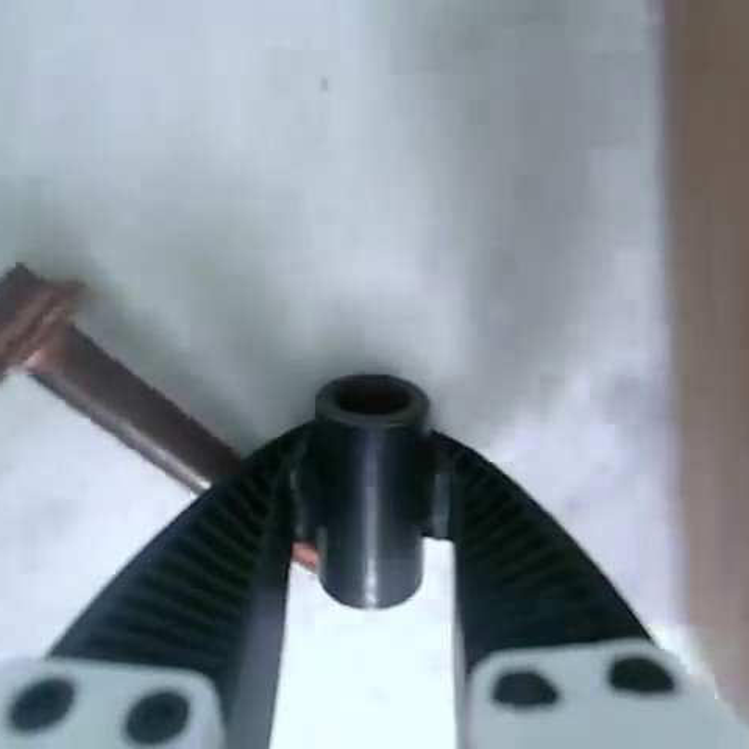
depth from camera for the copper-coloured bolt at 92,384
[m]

0.120 meters

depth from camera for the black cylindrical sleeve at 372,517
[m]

0.121 meters

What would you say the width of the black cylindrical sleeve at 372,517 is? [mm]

22 millimeters

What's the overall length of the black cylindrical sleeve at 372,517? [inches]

1.7 inches

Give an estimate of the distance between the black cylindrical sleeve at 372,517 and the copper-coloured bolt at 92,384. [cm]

5.3 centimeters

